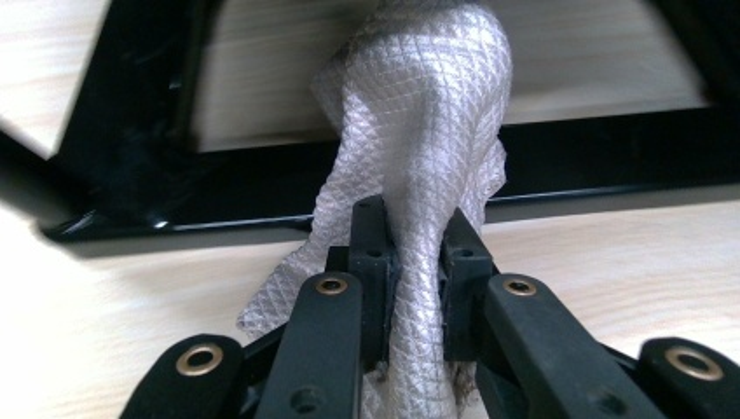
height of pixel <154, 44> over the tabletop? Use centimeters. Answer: approx. 0.0 cm
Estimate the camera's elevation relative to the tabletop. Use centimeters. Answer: approx. 11.2 cm
